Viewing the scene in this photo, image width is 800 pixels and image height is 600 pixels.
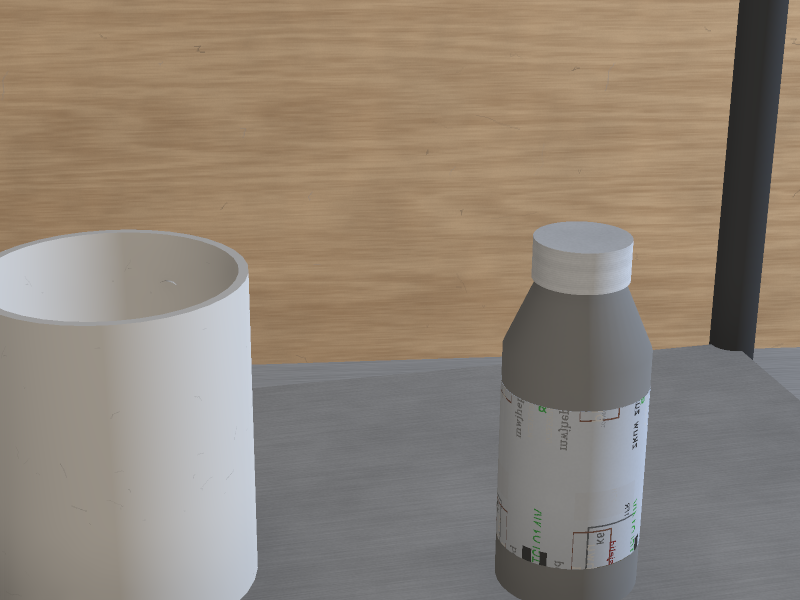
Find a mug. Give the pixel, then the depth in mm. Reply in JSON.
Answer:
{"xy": [126, 419], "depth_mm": 427}

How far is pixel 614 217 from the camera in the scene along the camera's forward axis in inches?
39.55

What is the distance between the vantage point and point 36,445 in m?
0.433

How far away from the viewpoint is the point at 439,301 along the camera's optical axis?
39.93 inches

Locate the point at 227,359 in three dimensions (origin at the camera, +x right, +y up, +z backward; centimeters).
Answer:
(-5.1, -1.8, -44.4)

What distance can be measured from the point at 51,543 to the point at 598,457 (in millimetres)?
165

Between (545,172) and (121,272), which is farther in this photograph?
(545,172)

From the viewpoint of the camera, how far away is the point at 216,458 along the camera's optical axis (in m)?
0.449

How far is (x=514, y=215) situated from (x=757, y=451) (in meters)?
0.441

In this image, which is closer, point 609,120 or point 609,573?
point 609,573

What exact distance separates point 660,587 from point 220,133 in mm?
551

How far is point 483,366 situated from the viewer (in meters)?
0.649

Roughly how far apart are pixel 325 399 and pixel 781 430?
18.3 centimetres

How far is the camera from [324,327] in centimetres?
101.3

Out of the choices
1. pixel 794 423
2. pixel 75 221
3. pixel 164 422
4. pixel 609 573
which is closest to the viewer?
pixel 164 422

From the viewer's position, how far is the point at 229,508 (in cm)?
46.0

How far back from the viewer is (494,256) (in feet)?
3.302

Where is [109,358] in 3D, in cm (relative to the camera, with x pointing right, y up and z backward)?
(-8.1, -1.6, -42.0)
